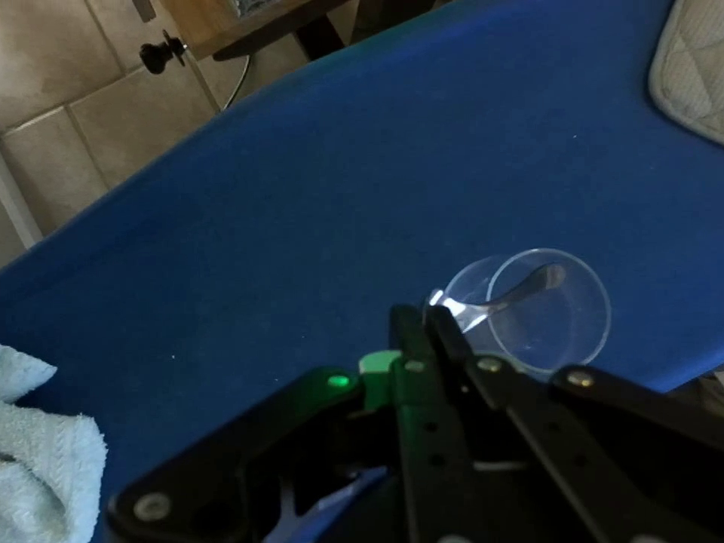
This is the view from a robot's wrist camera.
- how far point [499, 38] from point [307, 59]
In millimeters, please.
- Looks like 906 mm.
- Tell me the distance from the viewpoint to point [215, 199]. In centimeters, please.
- About 40 cm.
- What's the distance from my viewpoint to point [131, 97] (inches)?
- Roughly 50 in.
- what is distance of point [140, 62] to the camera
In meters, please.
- Its depth is about 1.27 m.
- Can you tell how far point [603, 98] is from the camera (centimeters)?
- 46 cm, roughly.
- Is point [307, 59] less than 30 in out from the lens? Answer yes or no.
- no
